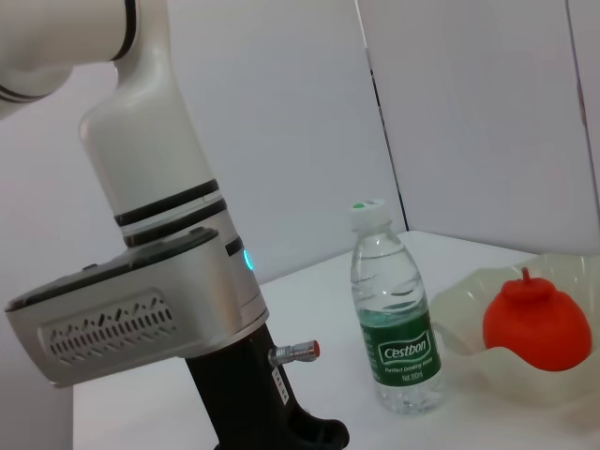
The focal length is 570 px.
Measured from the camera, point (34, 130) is 80 centimetres away.
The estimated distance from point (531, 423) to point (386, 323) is 13 centimetres.
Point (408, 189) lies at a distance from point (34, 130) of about 59 centimetres.
